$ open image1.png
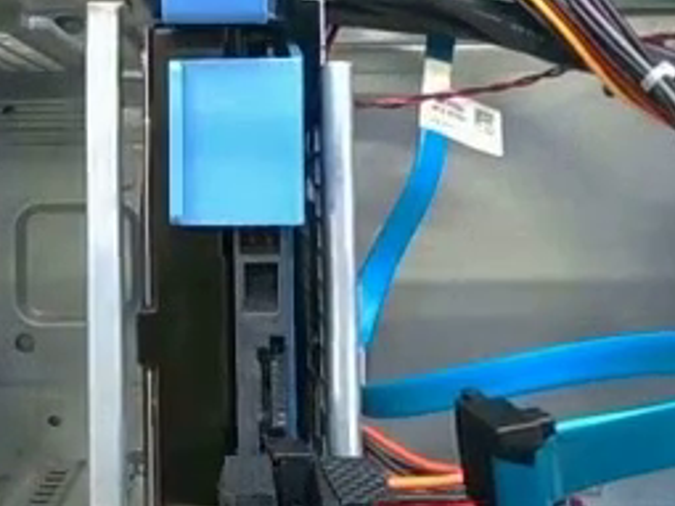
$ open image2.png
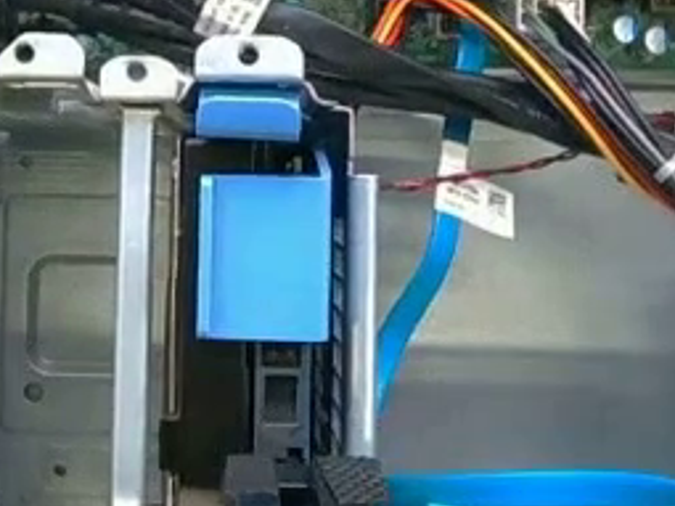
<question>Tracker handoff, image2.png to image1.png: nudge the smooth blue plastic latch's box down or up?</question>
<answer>up</answer>
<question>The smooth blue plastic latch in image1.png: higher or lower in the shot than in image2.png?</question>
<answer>higher</answer>
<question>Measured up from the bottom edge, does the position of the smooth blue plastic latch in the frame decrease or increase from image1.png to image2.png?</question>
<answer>decrease</answer>
